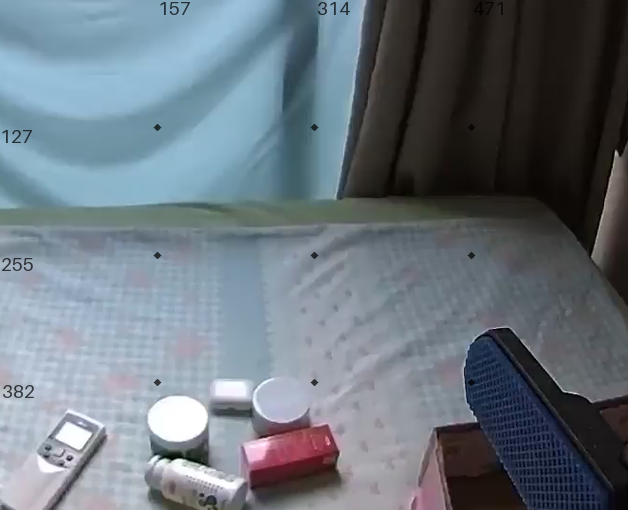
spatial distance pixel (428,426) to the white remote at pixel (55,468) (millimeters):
452
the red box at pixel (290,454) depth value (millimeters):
638
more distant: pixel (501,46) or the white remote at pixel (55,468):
pixel (501,46)
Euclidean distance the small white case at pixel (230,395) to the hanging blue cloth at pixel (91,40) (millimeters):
786
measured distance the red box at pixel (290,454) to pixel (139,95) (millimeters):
839
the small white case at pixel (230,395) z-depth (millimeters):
722
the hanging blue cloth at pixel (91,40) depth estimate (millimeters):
1071
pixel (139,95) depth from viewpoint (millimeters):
1160
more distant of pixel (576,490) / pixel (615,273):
pixel (615,273)
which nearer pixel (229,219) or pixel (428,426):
pixel (428,426)
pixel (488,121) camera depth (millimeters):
1112
